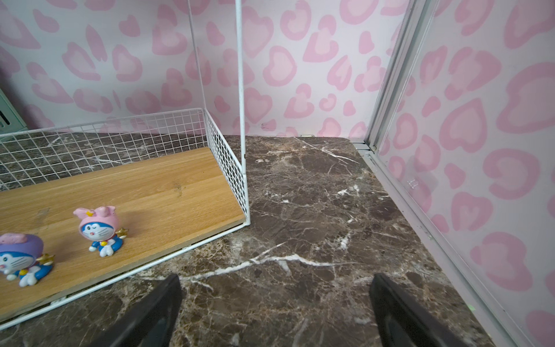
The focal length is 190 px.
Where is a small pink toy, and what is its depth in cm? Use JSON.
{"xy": [99, 225], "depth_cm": 18.3}
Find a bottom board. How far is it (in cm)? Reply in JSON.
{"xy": [170, 194], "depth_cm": 27.4}
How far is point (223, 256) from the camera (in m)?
0.221
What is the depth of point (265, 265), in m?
0.216
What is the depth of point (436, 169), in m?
0.336
